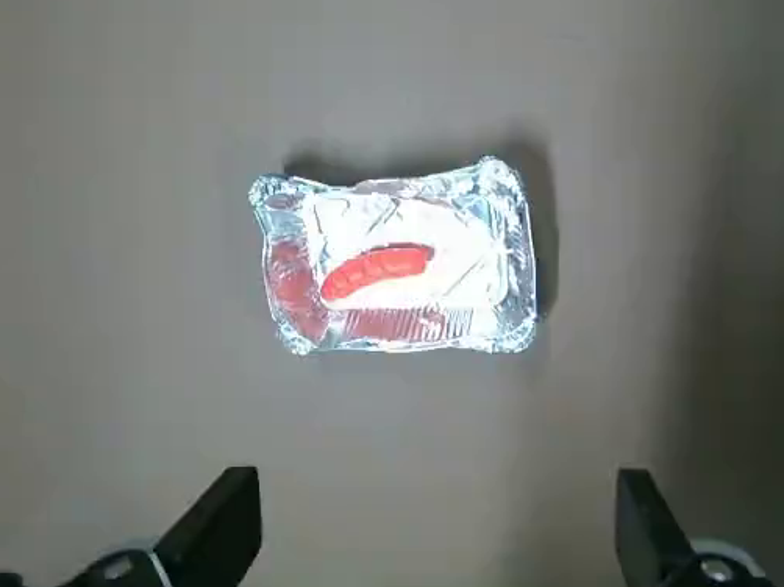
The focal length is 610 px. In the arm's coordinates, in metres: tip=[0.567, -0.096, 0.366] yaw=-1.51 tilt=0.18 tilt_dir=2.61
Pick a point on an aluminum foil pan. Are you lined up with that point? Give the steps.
Aluminum foil pan: at (511, 322)
Where the gripper would land: (514, 229)
Gap right in the picture ≈ -0.002 m
Gap up in the picture ≈ -0.077 m
Picture right, in the arm's axes = (cos(yaw), sin(yaw)) = (cos(-1.51), sin(-1.51)) = (0.061, -0.998)
Picture up, in the arm's axes = (-sin(yaw), cos(yaw)) = (0.998, 0.061)
Move = gap right × picture right + gap up × picture up = -0.002 × (0.061, -0.998) + (-0.077) × (0.998, 0.061) = (-0.077, -0.003) m
Target = tip + move = (0.567, -0.096) + (-0.077, -0.003) = (0.490, -0.099) m
Distance to move = √((-0.077)² + (-0.003)²) = 0.077 m
Lined up (within 0.02 m)? 0.077 ≥ 0.02, so no
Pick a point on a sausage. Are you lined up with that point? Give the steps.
Sausage: at (378, 270)
Where the gripper would land: (514, 229)
Gap right in the picture ≈ -0.117 m
Gap up in the picture ≈ -0.041 m
Picture right, in the arm's axes = (cos(yaw), sin(yaw)) = (cos(-1.51), sin(-1.51)) = (0.061, -0.998)
Picture up, in the arm's axes = (-sin(yaw), cos(yaw)) = (0.998, 0.061)
Move = gap right × picture right + gap up × picture up = -0.117 × (0.061, -0.998) + (-0.041) × (0.998, 0.061) = (-0.048, 0.114) m
Target = tip + move = (0.567, -0.096) + (-0.048, 0.114) = (0.519, 0.018) m
Distance to move = √((-0.048)² + 0.114²) = 0.124 m
Lined up (within 0.02 m)? 0.124 ≥ 0.02, so no
